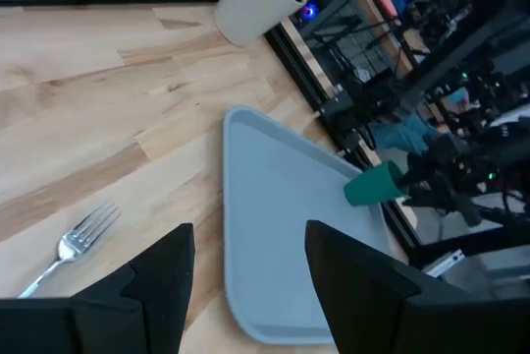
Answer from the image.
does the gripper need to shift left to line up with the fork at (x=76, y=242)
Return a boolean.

True

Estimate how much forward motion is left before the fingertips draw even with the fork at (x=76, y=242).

About 0.168 metres.

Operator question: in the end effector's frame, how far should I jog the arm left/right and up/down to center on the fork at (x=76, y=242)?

Left 0.149 metres, down 0.104 metres.

